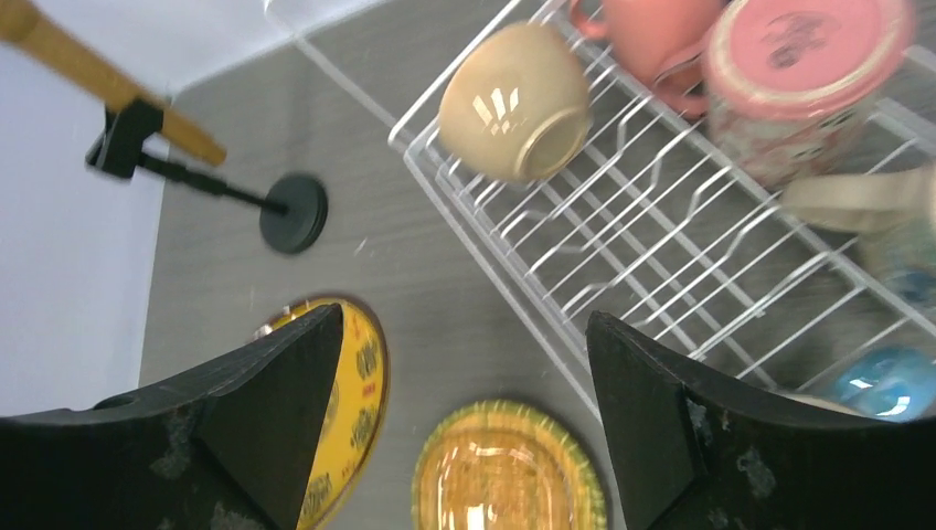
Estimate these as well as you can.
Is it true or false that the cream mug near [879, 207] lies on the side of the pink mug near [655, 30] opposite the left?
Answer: true
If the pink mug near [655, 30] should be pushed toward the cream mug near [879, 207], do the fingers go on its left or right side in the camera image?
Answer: left
